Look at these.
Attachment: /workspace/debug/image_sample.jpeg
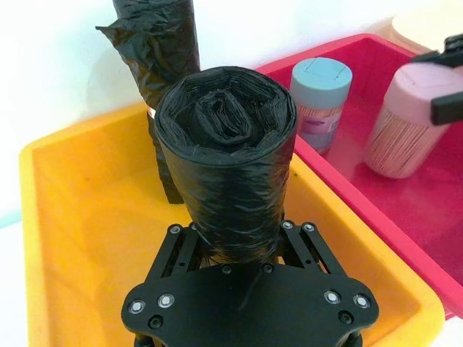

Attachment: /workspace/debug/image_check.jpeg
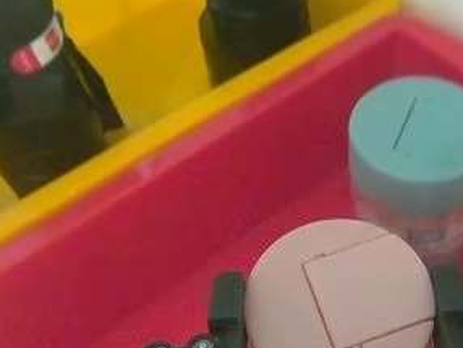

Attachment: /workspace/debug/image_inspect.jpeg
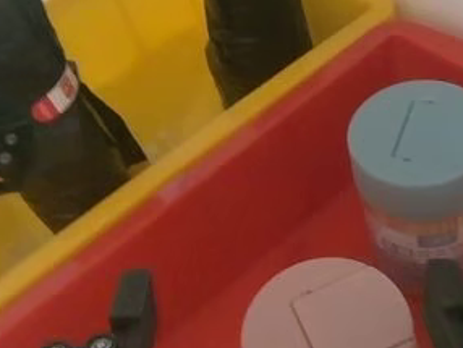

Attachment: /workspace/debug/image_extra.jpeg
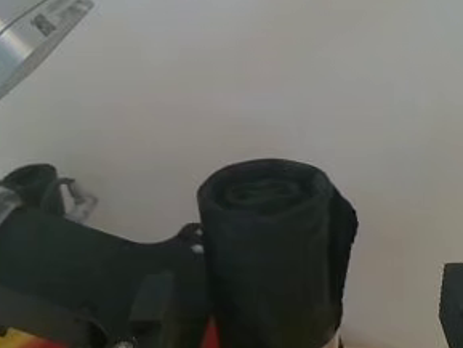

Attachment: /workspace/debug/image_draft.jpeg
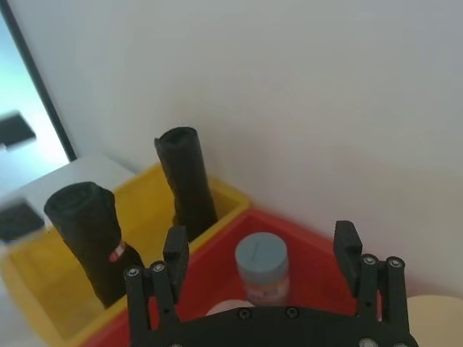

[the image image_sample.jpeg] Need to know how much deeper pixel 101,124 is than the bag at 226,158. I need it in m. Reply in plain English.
The gap is 0.155 m.
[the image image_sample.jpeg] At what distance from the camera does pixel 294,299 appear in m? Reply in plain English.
0.102 m or so.
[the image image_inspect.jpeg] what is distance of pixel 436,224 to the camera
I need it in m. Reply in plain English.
0.215 m or so.
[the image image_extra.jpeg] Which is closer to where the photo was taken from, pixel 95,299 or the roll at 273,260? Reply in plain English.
It looks like the roll at 273,260 is nearer.
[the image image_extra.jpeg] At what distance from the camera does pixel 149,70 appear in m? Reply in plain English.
I'd estimate 0.471 m.
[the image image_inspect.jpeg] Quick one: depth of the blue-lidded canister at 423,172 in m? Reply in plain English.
Roughly 0.204 m from the viewpoint.
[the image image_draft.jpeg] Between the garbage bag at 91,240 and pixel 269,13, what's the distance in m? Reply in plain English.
About 0.255 m, straight-line.
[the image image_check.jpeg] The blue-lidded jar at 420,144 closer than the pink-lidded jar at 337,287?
nope
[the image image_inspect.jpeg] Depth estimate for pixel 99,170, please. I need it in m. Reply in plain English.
0.289 m.
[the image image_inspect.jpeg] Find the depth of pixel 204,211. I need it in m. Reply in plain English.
Pixel 204,211 sits about 0.257 m away.
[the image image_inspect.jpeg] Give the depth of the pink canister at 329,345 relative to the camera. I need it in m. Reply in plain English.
0.177 m from the camera.
